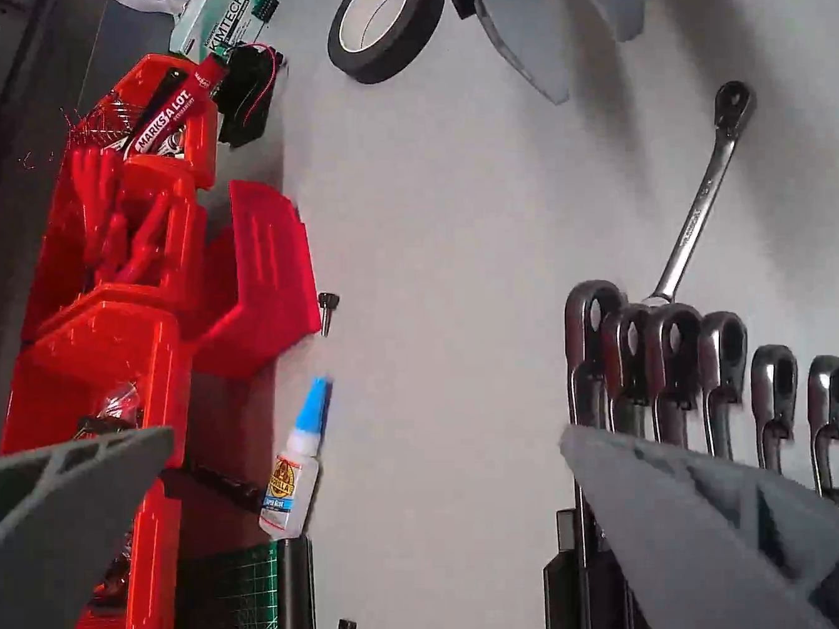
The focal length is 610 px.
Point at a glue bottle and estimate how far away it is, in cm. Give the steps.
Pixel: (289, 494)
Edges: (277, 538), (321, 376)
Apparent size = √((321 - 277)² + (538 - 376)²) = 168 px
True size ≈ 11.0 cm
Depth = focal length · true size / apparent size = 610 · 11.0 / 168 = 39.9 cm
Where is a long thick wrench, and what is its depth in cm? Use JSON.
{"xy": [595, 300], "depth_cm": 28.0}
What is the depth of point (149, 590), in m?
0.323
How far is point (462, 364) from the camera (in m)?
0.354
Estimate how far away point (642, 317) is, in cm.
26.4
